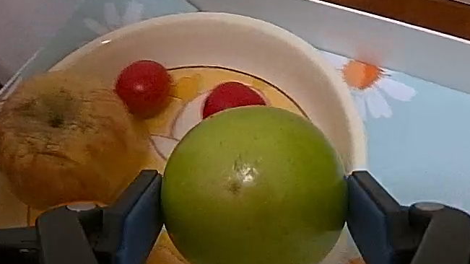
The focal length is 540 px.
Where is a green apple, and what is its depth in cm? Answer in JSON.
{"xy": [253, 185], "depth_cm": 11.8}
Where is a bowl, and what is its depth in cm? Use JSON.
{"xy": [205, 48], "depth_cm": 31.5}
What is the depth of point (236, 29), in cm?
30.4
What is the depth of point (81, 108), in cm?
24.6
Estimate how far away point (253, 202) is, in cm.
11.7
